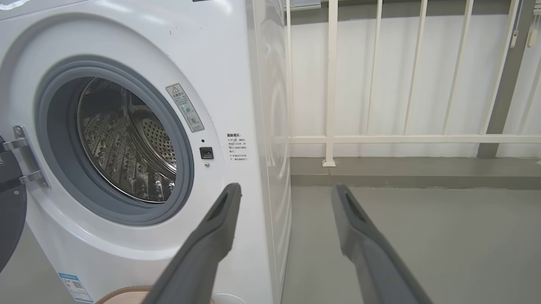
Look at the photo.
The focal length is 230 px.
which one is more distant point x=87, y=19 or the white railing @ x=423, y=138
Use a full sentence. Of the two, point x=87, y=19 and the white railing @ x=423, y=138, the farther is the white railing @ x=423, y=138.
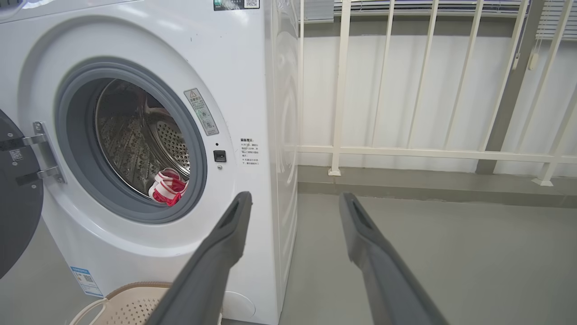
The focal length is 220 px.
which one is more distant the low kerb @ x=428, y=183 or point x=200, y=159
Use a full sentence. Of the two, the low kerb @ x=428, y=183 and point x=200, y=159, the farther is the low kerb @ x=428, y=183.
